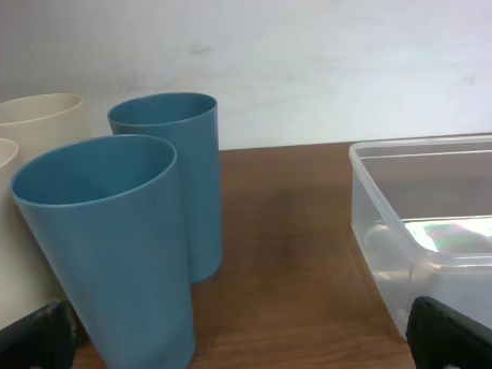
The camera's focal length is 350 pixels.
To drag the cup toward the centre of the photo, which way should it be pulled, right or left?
right

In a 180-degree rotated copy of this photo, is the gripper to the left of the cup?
yes

